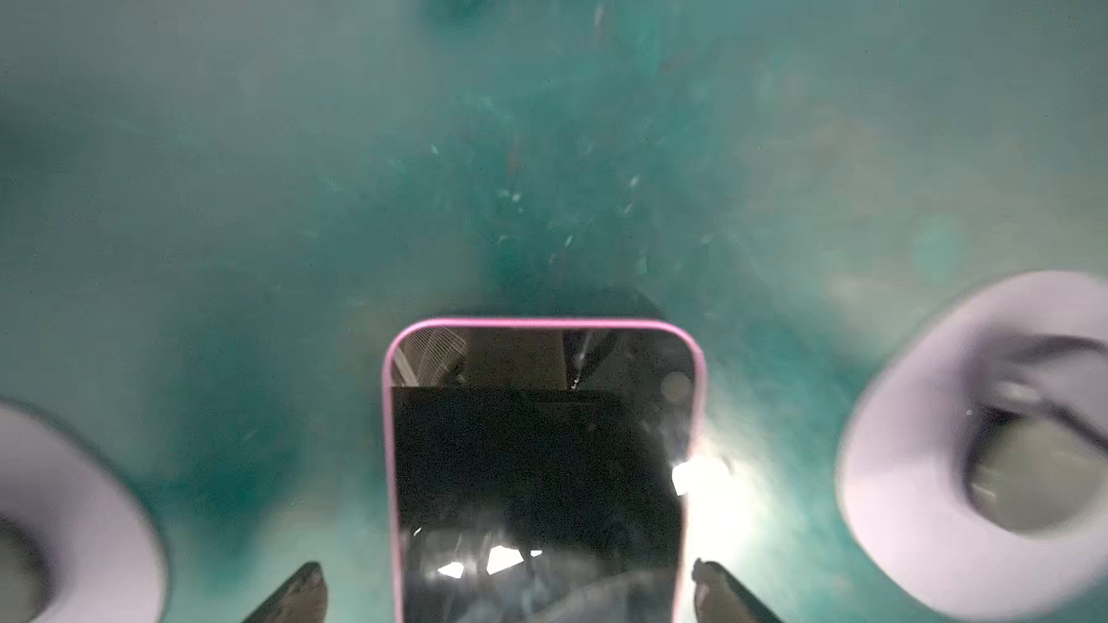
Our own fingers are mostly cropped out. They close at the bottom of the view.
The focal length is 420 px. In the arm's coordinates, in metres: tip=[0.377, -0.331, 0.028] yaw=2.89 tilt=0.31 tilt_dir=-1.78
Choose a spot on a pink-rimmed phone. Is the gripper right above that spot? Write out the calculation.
Pink-rimmed phone: pixel (539, 543)
Going straight down, the gripper lands at: (505, 558)
Error right in the picture ≈ 0.008 m
Error up in the picture ≈ 0.003 m
Picture right, in the arm's axes = (cos(yaw), sin(yaw)) = (cos(2.89), sin(2.89)) = (-0.969, 0.249)
Picture up, in the arm's axes = (-sin(yaw), cos(yaw)) = (-0.249, -0.969)
Move = error right × picture right + error up × picture up = 0.008 × (-0.969, 0.249) + 0.003 × (-0.249, -0.969) = (-0.008, -0.001) m
Target = tip + move = (0.377, -0.331) + (-0.008, -0.001) = (0.369, -0.332) m
Distance to move = √((-0.008)² + (-0.001)²) = 0.008 m
Lined up (within 0.02 m)? 0.008 < 0.02, so yes
